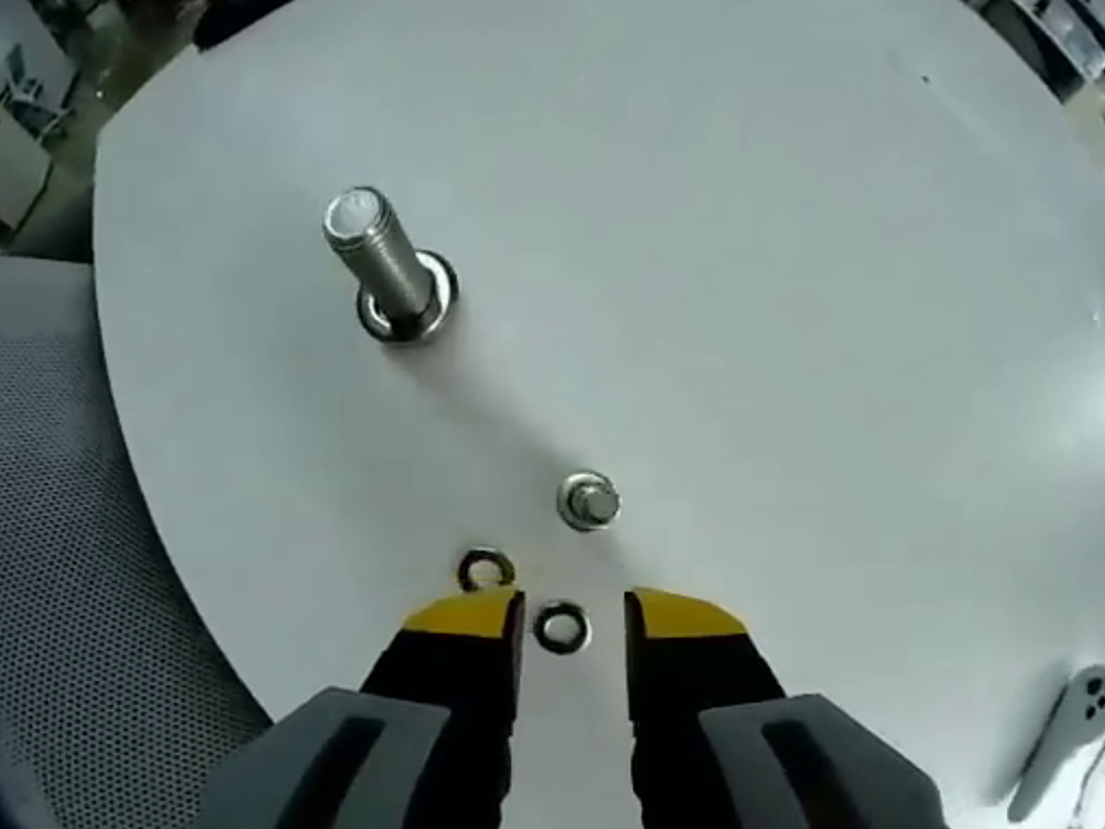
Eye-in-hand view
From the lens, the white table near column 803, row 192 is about 7.2in away.
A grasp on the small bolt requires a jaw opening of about 0.8in.
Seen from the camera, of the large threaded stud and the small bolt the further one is the small bolt.
